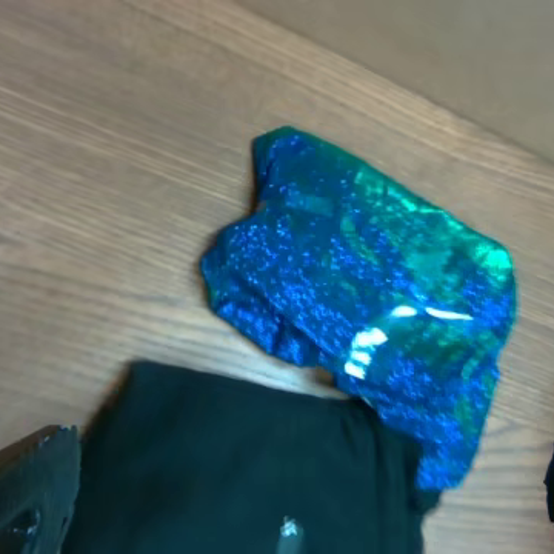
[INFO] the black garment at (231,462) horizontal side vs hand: Left.
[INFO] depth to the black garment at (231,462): 0.294m.
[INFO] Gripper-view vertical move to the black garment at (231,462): Down.
